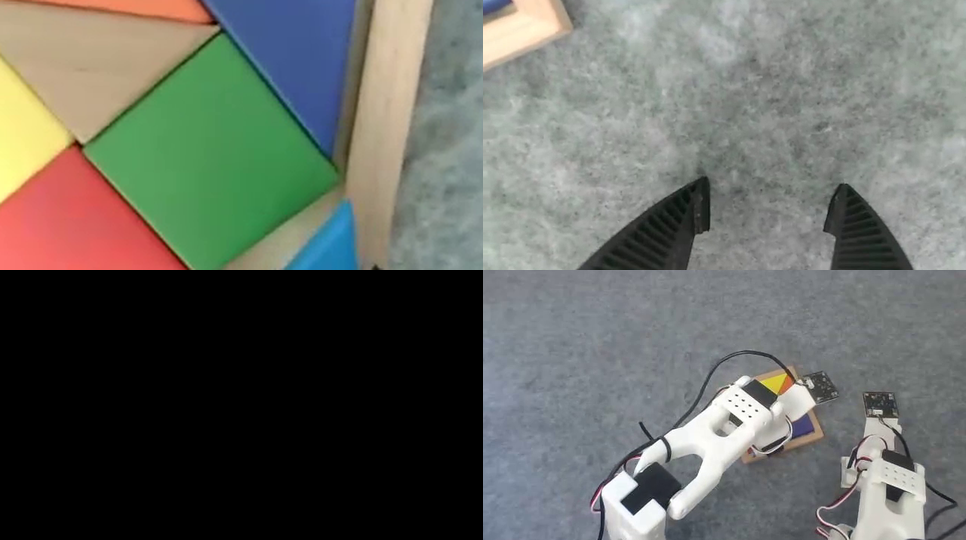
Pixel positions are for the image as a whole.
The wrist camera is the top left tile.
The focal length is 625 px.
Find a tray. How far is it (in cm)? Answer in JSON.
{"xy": [401, 63], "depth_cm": 11.3}
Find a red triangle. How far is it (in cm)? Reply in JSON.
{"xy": [48, 256], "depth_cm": 12.9}
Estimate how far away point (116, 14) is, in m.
0.112
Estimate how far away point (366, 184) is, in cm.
12.2
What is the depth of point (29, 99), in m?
0.117
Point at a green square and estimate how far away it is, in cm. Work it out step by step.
Pixel: (213, 161)
Opposite edges: (152, 91), (269, 231)
Span in pixels = √((269 − 152)² + (231 − 91)²) = 182 px
Real span ≈ 3.5 cm
Distance from the camera = focal length × real span ÷ span in pixels = 625 × 3.5 ÷ 182 = 12.0 cm
